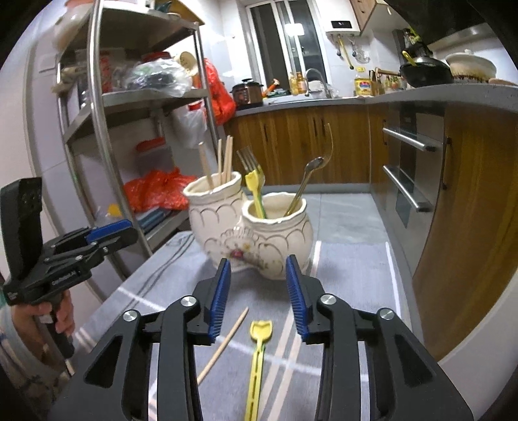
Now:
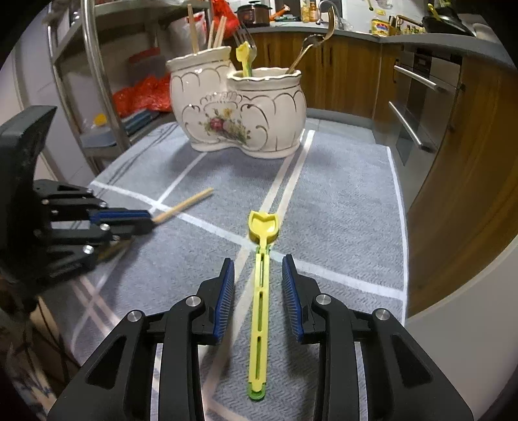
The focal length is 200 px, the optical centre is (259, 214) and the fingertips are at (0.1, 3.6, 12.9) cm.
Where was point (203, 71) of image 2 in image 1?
[220, 208]
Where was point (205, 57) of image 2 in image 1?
[220, 194]
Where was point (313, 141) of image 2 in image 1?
[320, 254]
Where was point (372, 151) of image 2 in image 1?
[372, 252]
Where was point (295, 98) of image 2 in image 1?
[304, 231]
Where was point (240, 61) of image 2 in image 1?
[251, 190]
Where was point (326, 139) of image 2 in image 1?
[332, 250]
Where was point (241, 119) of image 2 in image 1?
[259, 254]
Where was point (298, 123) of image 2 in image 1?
[307, 250]
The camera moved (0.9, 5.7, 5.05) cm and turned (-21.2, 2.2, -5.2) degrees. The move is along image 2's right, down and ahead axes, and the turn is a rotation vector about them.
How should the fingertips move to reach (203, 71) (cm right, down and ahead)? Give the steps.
Match in image 1: (220, 208)
Lens distortion: too large to triangulate
Depth by eye ≈ 17.1 cm
Right of the camera ≈ -6.2 cm
Down from the camera ≈ -15.5 cm
From the fingertips = (right, down, depth) − fingertips = (-6.2, -15.5, 17.1) − (0.1, 3.6, 12.9) = (-6.3, -19.1, 4.2) cm
Would the fingertips close on that exact spot? no
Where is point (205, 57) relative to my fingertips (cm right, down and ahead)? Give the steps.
Match in image 1: (220, 194)
Lens distortion: too large to triangulate
Depth by eye ≈ 16.0 cm
Right of the camera ≈ -5.8 cm
Down from the camera ≈ -16.8 cm
From the fingertips = (right, down, depth) − fingertips = (-5.8, -16.8, 16.0) − (0.1, 3.6, 12.9) = (-5.9, -20.4, 3.1) cm
Would the fingertips close on that exact spot? no
